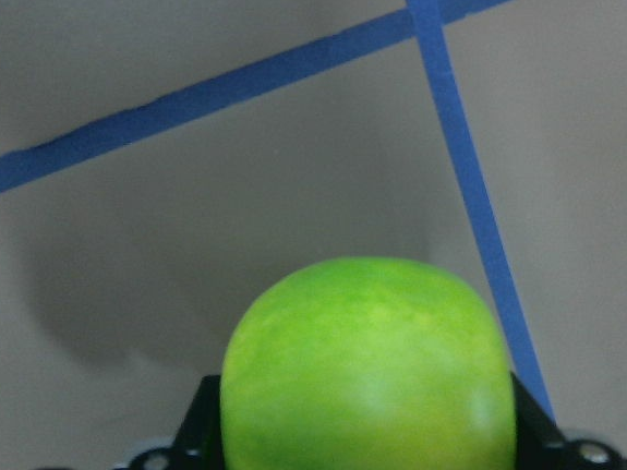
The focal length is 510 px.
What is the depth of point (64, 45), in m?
0.14
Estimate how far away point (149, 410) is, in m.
0.17
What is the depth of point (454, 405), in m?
0.12
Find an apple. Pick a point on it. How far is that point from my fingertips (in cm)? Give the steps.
Where the fingertips would meet: at (357, 391), depth ≈ 16.0 cm
Apple: at (366, 363), depth ≈ 12.2 cm
Ahead = object depth - fingertip depth = 12.2 - 16.0 = -3.8 cm
Right of the fingertips ≈ -0.1 cm
Down from the fingertips ≈ -2.0 cm
Straight-line distance = sqrt(ahead^2 + right^2 + down^2) = sqrt((-3.8)^2 + (-0.1)^2 + (-2.0)^2) = 4.3 cm
